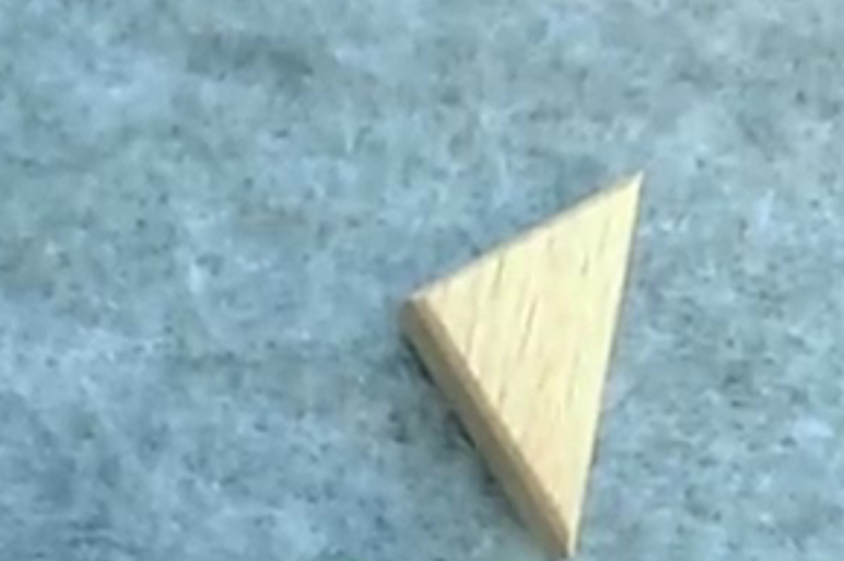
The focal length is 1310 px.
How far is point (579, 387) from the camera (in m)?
0.150
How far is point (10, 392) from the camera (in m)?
0.146
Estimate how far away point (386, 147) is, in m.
0.162
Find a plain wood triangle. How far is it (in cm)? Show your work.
Pixel: (541, 349)
Edge pixels: (404, 329), (607, 367)
Apparent size = √((607 - 404)² + (367 - 329)²) = 207 px
Real size ≈ 2.4 cm
Depth = focal length × real size / apparent size = 1310 × 2.4 / 207 = 15.2 cm
